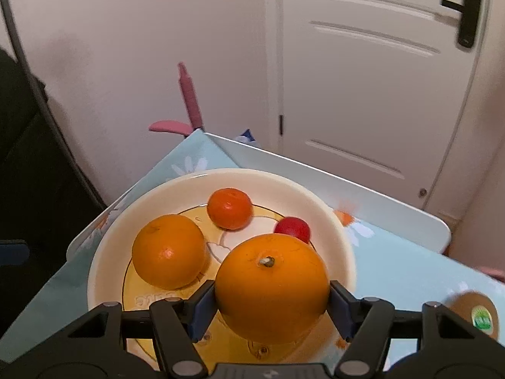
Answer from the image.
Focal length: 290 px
**Question:** is the large orange at (270, 285) farther from the camera than the plate at (105, 258) or closer? one word please
**Answer:** closer

**Question:** Against the large orange at (270, 285), is the plate at (105, 258) positioned right or left in this shot?
**Answer:** left

**Question:** Do you think the large orange at (270, 285) is too wide for the gripper fingers if they open to 20 millimeters? (Y/N)
**Answer:** Y

